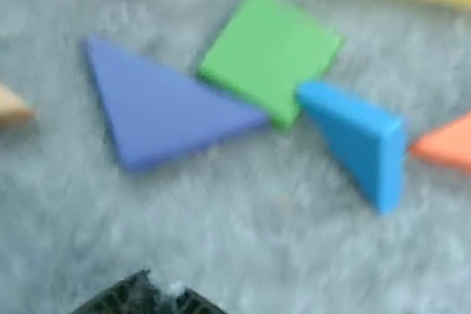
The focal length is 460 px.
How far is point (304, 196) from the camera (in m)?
0.148
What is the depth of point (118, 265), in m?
0.145
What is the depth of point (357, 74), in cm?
15.6
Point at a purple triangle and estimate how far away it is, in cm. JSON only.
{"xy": [165, 115], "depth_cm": 14.4}
